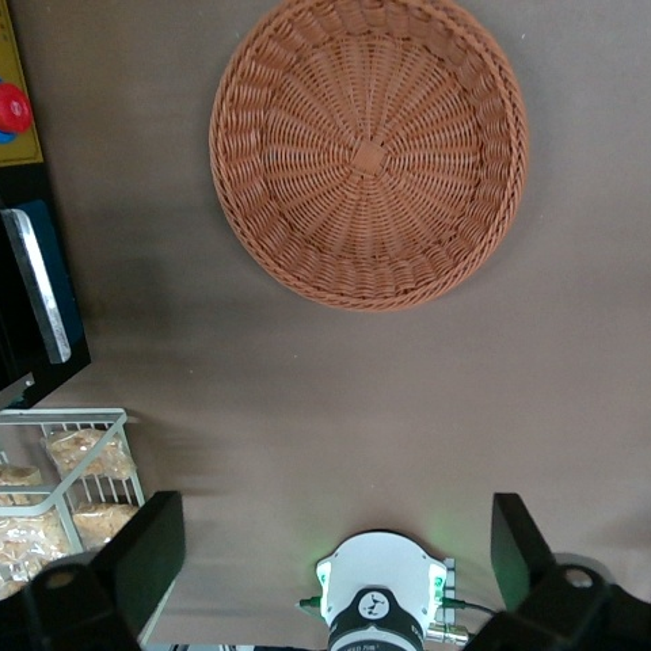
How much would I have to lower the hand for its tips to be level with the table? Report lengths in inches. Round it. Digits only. 17
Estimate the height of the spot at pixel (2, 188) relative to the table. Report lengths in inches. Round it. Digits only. 3
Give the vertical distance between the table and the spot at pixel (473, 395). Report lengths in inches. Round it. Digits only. 0
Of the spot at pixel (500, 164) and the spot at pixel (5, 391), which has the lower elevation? spot at pixel (500, 164)
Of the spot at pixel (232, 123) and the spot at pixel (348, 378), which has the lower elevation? spot at pixel (348, 378)
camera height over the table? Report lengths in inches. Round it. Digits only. 22
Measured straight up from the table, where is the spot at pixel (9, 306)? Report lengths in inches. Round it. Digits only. 5
